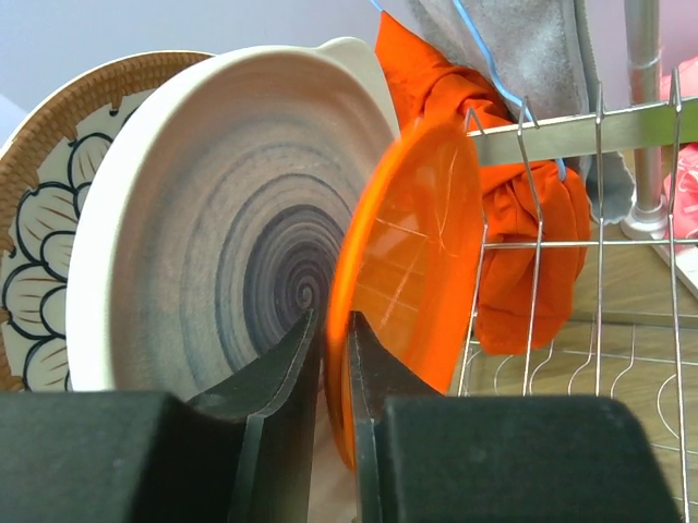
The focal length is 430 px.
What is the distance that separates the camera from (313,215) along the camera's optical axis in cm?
18.1

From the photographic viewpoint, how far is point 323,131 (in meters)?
0.18

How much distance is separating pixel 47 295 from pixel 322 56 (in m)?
0.13

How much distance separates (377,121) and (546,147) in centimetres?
10.1

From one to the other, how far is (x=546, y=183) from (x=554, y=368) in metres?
0.32

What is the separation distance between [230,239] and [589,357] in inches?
18.63

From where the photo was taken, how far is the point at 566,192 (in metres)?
0.26

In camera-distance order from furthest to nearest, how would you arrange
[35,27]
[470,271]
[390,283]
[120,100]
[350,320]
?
[35,27], [470,271], [390,283], [120,100], [350,320]

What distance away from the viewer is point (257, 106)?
14.6cm

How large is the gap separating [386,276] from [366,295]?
17mm

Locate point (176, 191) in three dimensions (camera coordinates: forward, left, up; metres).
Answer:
(0.122, 0.051, 0.022)

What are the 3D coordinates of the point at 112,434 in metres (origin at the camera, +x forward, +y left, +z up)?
(0.032, 0.018, -0.013)

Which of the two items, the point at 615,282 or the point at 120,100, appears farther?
the point at 615,282

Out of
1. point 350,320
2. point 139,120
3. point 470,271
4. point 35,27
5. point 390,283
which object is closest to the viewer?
point 139,120

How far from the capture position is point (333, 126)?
0.604 feet

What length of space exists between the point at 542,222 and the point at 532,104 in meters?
0.08

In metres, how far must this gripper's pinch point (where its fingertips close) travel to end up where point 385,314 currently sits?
0.06

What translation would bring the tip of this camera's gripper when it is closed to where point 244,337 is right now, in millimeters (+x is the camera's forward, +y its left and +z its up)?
(1, 31, -6)

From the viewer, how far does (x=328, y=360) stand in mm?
124

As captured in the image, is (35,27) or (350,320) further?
(35,27)

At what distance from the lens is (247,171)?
0.15 m

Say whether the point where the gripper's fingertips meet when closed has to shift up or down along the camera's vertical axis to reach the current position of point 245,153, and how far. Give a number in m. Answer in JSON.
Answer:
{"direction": "up", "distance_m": 0.058}

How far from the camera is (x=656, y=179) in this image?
1.516 feet

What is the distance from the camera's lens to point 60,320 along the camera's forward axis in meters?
0.15

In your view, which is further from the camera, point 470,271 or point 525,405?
point 470,271

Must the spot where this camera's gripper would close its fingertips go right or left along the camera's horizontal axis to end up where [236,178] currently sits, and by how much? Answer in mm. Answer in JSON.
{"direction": "left", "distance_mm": 33}

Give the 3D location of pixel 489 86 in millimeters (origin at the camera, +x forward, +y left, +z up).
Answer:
(334, -108, 142)
